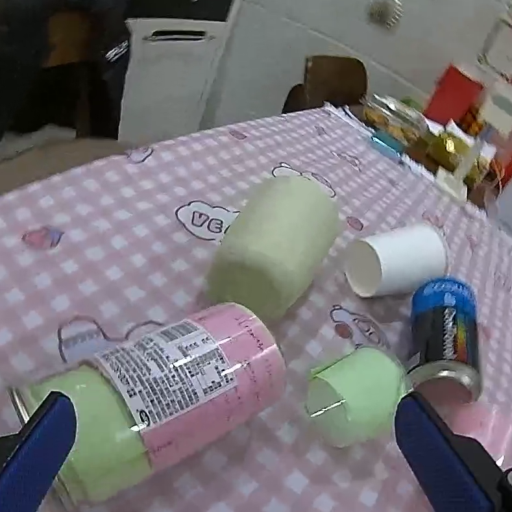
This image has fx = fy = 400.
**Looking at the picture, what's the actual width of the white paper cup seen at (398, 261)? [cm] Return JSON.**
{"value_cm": 5.8}

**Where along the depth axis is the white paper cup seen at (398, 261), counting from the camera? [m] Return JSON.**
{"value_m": 0.335}

